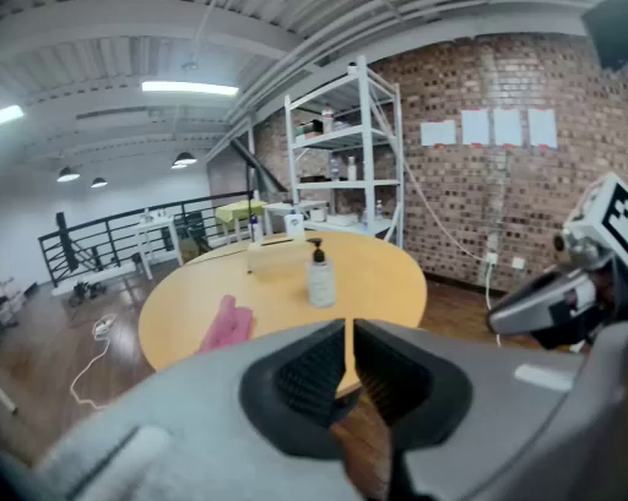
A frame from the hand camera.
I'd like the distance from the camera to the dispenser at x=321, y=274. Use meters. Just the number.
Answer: 0.42
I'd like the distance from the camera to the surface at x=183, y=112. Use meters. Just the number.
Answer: 2.59
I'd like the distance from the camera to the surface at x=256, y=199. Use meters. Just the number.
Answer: 3.58
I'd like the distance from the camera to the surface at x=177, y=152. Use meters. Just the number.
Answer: 3.96
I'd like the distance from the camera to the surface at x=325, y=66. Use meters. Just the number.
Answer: 1.66
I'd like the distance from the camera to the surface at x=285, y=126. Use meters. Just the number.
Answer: 2.56
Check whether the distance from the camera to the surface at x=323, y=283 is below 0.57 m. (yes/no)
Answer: yes
